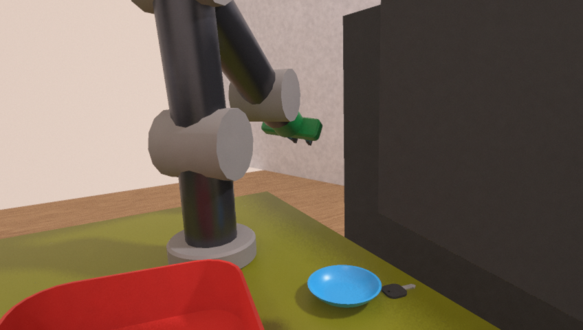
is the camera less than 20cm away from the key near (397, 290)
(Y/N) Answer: N.
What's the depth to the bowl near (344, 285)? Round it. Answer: 49cm.
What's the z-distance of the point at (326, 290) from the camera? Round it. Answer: 48cm.
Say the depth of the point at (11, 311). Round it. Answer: 35cm.
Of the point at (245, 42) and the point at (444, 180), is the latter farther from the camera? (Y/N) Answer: N.
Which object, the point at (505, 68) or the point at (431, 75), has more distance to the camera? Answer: The point at (431, 75).
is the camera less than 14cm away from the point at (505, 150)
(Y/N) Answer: N.
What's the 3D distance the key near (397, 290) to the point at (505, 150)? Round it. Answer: 29cm.
